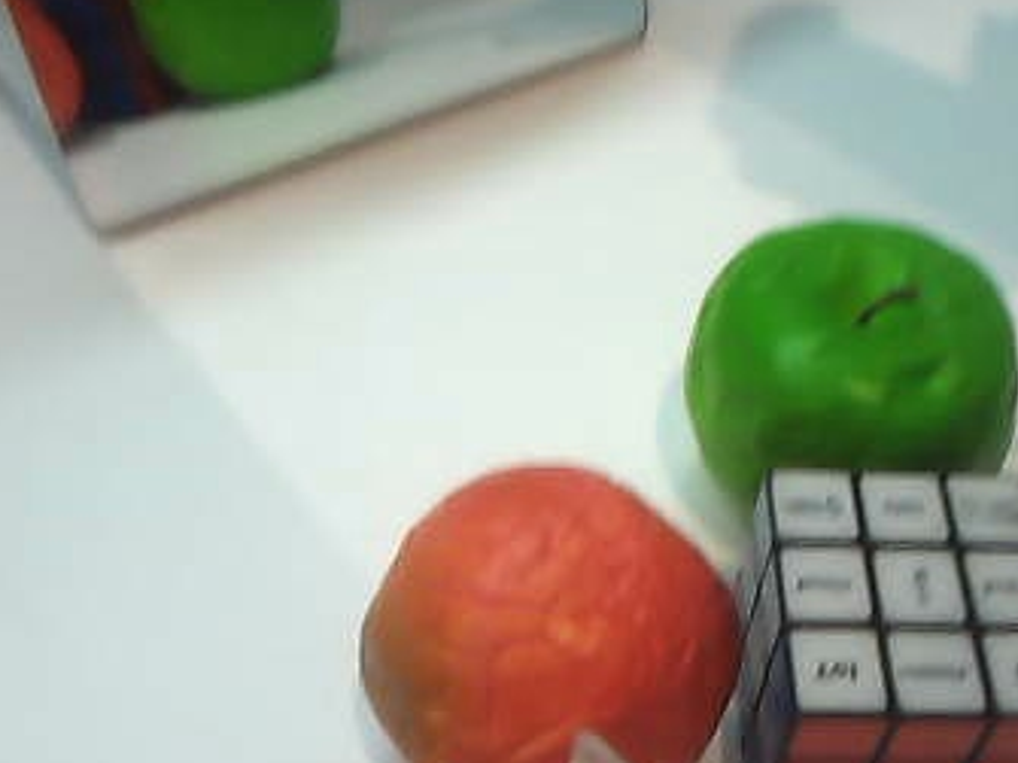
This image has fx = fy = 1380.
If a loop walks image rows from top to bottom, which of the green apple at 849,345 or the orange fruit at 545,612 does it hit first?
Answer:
The green apple
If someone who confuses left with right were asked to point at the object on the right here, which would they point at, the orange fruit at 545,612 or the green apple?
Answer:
The orange fruit
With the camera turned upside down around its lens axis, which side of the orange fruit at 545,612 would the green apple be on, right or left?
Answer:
Left
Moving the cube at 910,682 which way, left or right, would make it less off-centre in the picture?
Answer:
Left
